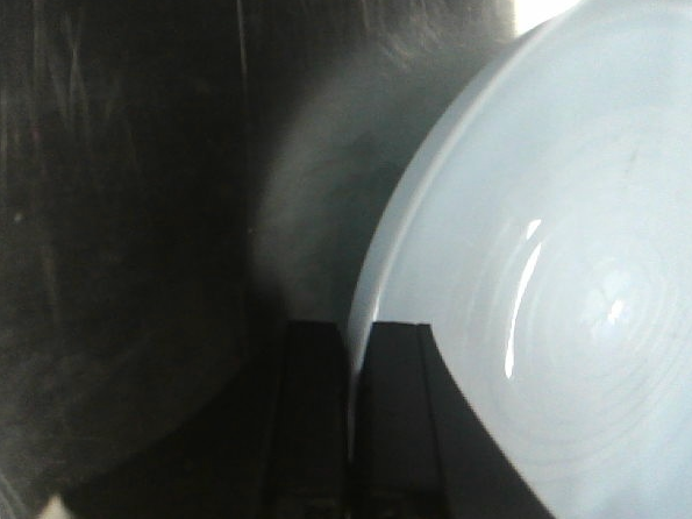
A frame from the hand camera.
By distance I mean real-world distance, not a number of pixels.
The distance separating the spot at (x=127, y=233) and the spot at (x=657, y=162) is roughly 13 centimeters.
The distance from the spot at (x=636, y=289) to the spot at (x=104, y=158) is 14 centimeters.
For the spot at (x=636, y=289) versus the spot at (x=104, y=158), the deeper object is the spot at (x=636, y=289).
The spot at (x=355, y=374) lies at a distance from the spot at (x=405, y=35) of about 9 centimeters.
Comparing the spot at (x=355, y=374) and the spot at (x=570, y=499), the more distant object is the spot at (x=570, y=499).
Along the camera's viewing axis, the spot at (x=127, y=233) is 12 centimeters out.
